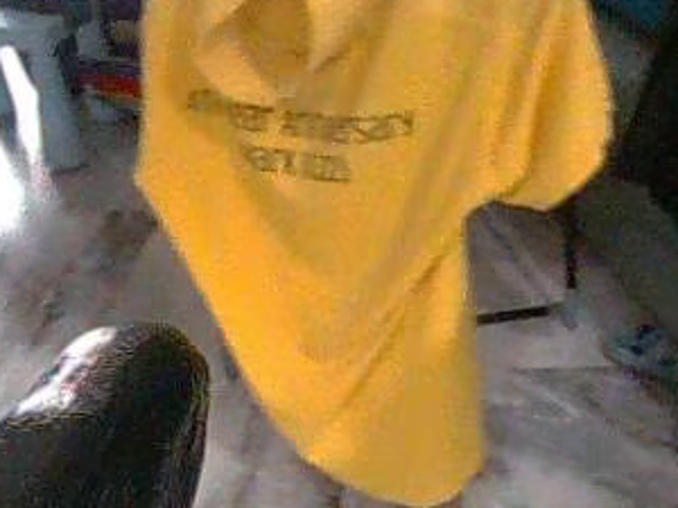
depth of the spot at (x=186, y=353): 0.098 metres
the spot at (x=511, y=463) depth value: 1.150 metres
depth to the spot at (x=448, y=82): 0.719 metres
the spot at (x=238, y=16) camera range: 0.784 metres
